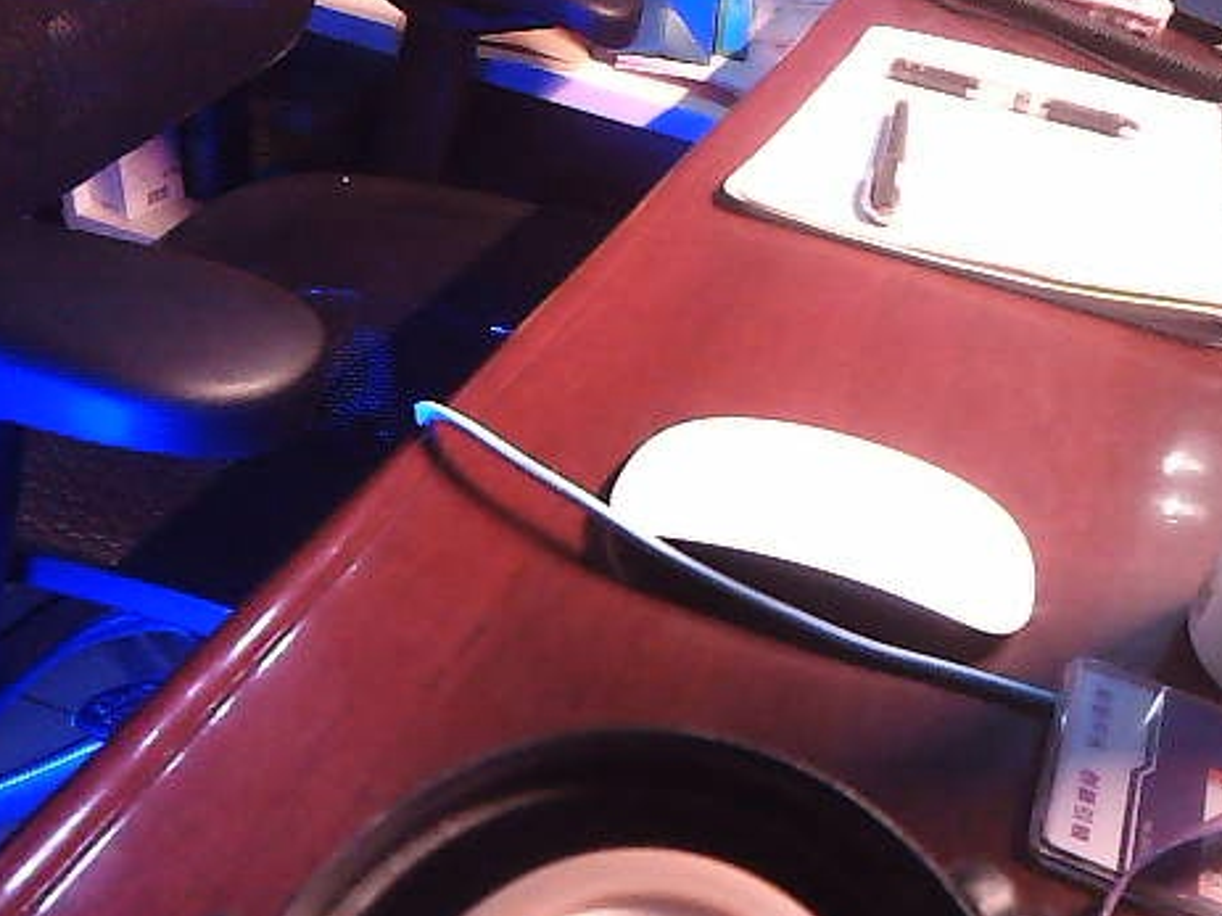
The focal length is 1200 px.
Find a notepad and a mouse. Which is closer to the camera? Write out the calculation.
Notepad: at (1107, 220), depth ≈ 53.2 cm
Mouse: at (782, 505), depth ≈ 31.8 cm
Compare the depths: 31.8 < 53.2
Answer: mouse
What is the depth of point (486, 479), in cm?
32.5
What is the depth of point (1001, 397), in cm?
41.1
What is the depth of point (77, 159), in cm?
78.3
